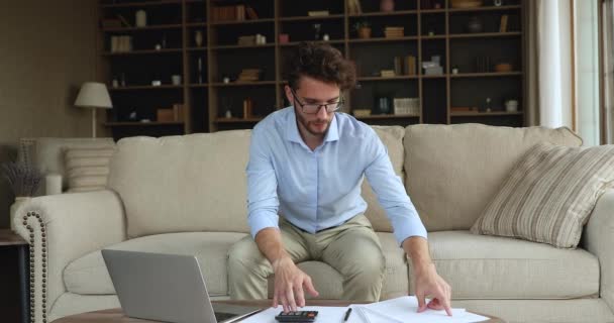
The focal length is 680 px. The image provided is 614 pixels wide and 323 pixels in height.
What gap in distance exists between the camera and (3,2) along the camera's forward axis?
584 centimetres

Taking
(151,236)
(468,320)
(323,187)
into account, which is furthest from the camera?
(151,236)

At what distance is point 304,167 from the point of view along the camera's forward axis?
216cm

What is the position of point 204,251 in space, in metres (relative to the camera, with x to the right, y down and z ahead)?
(-0.35, 0.31, 2.33)

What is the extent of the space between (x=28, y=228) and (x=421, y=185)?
1.49 m

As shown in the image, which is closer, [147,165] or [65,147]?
[147,165]

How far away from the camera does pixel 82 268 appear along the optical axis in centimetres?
236

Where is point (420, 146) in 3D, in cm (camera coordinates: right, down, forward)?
(47, -6, 280)

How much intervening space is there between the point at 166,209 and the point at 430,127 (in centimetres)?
115

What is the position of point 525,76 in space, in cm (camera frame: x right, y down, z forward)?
(204, -80, 637)

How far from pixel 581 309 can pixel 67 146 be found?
13.7 ft

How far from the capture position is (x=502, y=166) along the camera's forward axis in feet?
8.95

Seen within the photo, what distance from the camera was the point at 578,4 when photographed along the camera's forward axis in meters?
4.82

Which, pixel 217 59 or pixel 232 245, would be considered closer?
pixel 232 245

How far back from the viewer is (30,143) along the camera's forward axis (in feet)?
17.8

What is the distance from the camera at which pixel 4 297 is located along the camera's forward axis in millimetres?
2627

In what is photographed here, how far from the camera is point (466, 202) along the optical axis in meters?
2.71

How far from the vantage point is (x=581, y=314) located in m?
2.17

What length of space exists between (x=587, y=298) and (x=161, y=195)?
1650 millimetres

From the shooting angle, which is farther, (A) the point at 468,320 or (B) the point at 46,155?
(B) the point at 46,155

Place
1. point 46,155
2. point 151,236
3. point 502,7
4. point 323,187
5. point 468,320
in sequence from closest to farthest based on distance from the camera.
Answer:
point 468,320 < point 323,187 < point 151,236 < point 46,155 < point 502,7

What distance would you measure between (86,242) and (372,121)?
475 cm

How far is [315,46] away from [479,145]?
1049 mm
